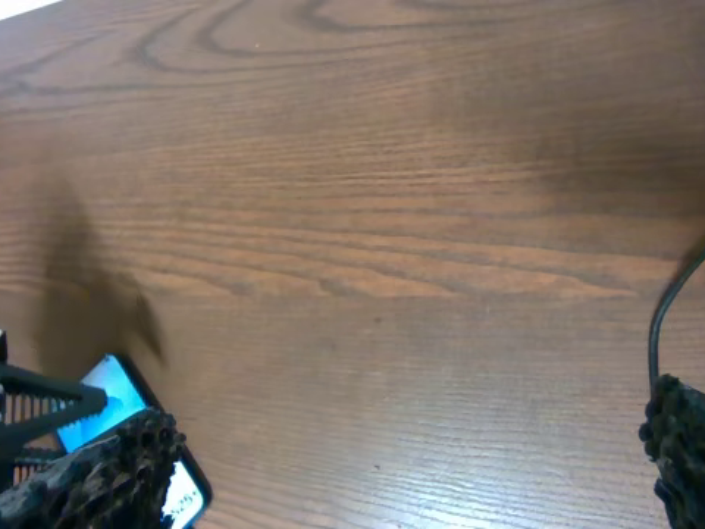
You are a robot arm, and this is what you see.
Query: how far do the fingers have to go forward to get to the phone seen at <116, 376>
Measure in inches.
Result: roughly 9.5 inches
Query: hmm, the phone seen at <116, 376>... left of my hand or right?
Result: left
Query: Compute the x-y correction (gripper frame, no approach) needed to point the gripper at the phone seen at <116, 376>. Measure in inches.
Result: 8.9 inches to the left, 6.9 inches down
